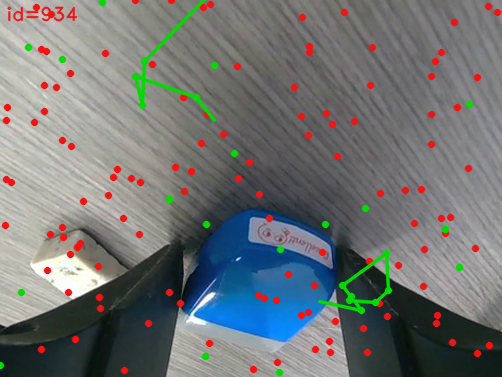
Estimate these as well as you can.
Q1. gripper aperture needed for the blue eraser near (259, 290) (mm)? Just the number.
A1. 46

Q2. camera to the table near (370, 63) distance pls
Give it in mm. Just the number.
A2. 98

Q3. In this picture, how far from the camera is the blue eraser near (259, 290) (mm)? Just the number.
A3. 132

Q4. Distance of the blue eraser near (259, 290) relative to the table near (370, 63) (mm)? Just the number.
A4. 75

